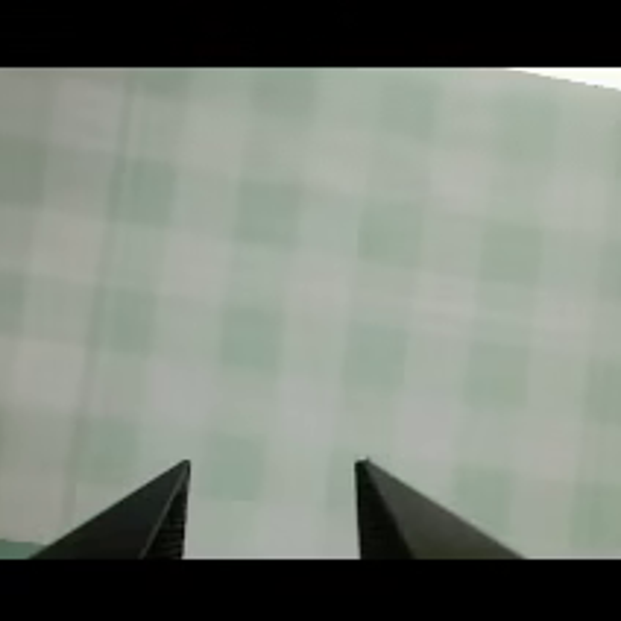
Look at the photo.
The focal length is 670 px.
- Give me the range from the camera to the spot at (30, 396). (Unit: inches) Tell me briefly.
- The estimated depth of the spot at (30, 396) from the camera is 16.0 inches.
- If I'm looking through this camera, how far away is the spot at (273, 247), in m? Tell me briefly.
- Seen from the camera, the spot at (273, 247) lies at a depth of 0.440 meters.
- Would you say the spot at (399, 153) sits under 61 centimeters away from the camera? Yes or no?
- Yes.
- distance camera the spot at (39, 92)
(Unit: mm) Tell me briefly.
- Measured from the camera, the spot at (39, 92) is 425 millimeters away.
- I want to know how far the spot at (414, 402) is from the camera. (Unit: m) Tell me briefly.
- The spot at (414, 402) lies at roughly 0.442 meters from the camera.
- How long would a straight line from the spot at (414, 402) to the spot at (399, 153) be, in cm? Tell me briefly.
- From the spot at (414, 402) to the spot at (399, 153) it is 16.5 centimeters.
